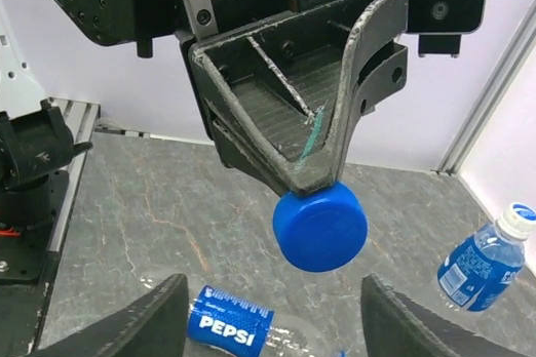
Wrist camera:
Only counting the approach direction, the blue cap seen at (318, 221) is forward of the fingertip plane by 0.8 centimeters.
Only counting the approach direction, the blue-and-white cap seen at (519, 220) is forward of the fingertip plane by 18.7 centimeters.
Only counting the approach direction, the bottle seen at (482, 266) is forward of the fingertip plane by 16.7 centimeters.
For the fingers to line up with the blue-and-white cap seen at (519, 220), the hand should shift 22.4 centimeters to the right.
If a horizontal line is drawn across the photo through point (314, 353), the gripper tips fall above it.
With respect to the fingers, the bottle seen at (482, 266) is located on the right.
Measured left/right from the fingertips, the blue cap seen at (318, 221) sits 1.4 centimeters to the right.
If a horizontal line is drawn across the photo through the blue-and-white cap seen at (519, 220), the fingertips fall below it.
